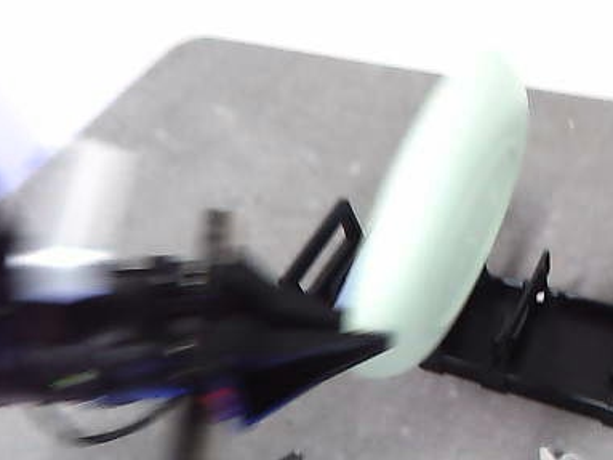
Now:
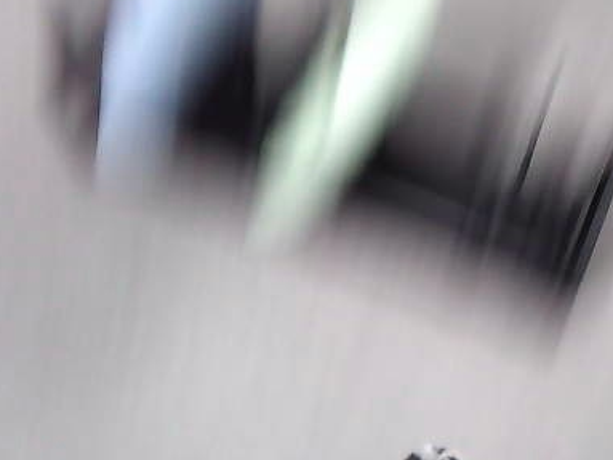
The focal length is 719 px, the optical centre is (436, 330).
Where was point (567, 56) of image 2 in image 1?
out of view
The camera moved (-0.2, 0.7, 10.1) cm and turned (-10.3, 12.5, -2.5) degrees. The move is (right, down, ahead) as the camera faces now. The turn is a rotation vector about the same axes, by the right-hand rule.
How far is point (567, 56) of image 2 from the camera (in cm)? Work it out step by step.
Same point in image 1: out of view, so can't triangulate
Depth by eye ~ 63.2 cm
